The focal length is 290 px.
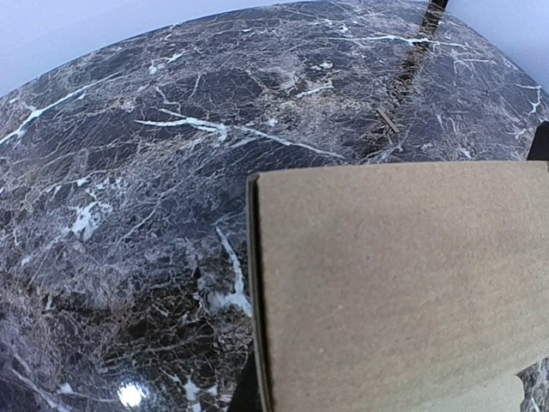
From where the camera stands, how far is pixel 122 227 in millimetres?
176

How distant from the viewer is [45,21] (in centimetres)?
23.7

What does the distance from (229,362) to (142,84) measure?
248 mm

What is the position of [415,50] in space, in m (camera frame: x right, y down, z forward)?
(0.199, -0.210, 0.322)

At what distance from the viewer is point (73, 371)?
128mm

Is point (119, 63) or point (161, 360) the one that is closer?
point (161, 360)

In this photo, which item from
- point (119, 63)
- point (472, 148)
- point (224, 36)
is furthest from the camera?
point (224, 36)

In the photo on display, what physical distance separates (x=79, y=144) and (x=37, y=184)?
0.05 m

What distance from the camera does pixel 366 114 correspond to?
0.24 meters

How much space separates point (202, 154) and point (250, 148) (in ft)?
0.11

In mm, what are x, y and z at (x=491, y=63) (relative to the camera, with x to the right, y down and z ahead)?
(376, -241, 351)

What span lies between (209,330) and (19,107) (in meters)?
0.32

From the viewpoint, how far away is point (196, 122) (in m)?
0.23

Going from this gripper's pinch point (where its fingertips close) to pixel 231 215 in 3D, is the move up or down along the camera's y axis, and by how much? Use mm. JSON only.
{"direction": "up", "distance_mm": 49}

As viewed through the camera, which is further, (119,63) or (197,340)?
(119,63)

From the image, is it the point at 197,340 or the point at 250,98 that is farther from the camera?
the point at 250,98

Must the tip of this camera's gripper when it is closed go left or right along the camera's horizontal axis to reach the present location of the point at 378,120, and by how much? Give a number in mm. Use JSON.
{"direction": "right", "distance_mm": 96}

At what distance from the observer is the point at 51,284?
5.99 inches

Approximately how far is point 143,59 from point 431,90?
317mm

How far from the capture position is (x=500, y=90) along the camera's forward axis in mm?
306

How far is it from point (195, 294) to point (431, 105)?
28.1cm

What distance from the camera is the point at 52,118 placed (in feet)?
0.74

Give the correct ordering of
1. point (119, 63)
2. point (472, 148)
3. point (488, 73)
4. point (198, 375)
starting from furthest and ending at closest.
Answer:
point (488, 73) → point (119, 63) → point (472, 148) → point (198, 375)

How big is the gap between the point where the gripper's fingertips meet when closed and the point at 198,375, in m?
0.07

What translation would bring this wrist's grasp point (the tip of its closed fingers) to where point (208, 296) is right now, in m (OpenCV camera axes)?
(-0.035, -0.004, 0.067)

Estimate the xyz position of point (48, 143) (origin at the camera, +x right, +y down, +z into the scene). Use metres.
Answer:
(-0.195, -0.057, 0.209)

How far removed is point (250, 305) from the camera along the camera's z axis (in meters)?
0.16
